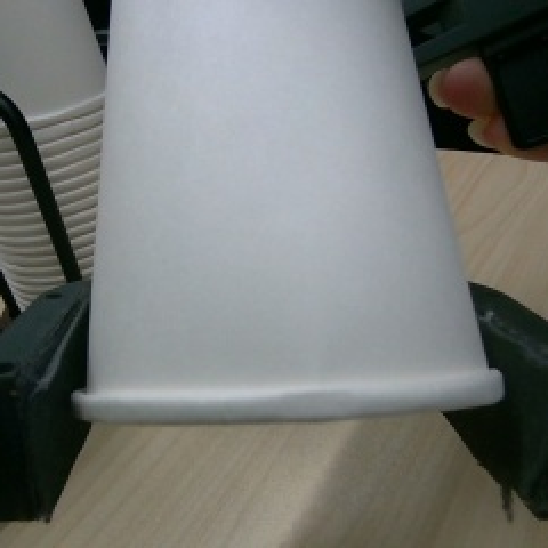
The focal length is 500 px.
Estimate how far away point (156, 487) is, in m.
0.171
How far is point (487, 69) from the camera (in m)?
0.135
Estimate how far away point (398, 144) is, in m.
0.074
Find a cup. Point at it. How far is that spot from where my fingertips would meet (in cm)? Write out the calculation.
Where the fingertips would meet: pixel (268, 307), depth: about 11.4 cm
Cup: pixel (279, 229), depth: about 6.8 cm
Ahead = object depth - fingertip depth = 6.8 - 11.4 = -4.6 cm
Right of the fingertips: about -0.2 cm
Down from the fingertips: about -1.4 cm
Total distance = sqrt(ahead^2 + right^2 + down^2) = sqrt((-4.6)^2 + (-0.2)^2 + (-1.4)^2) = 4.8 cm
